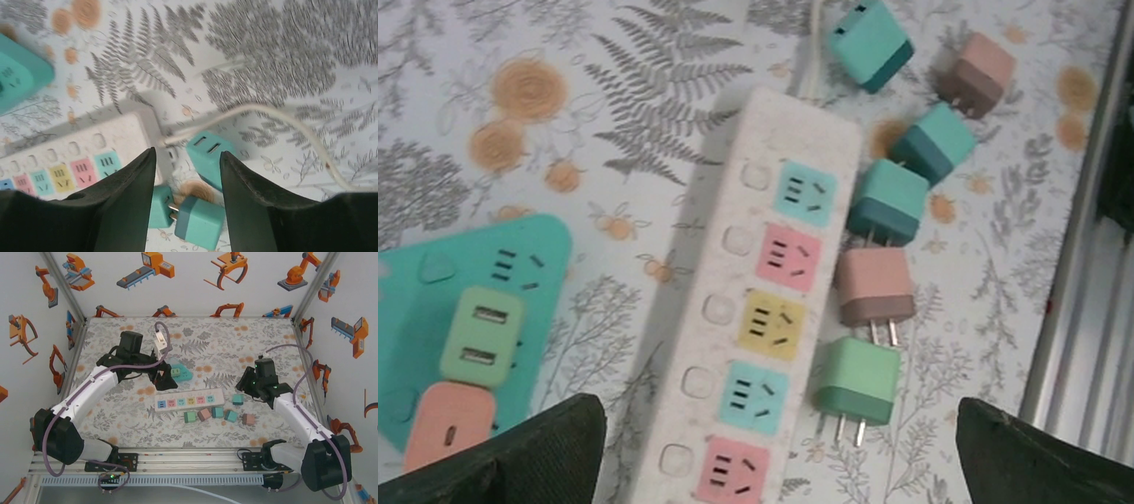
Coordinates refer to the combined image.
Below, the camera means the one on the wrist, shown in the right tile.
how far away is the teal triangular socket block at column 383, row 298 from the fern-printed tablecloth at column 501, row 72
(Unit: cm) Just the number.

15.9

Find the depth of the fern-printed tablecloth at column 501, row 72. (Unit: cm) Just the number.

33.5

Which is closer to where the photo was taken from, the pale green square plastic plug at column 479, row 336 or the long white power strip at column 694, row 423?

pale green square plastic plug

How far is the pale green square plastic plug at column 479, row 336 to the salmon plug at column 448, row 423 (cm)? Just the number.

3.7

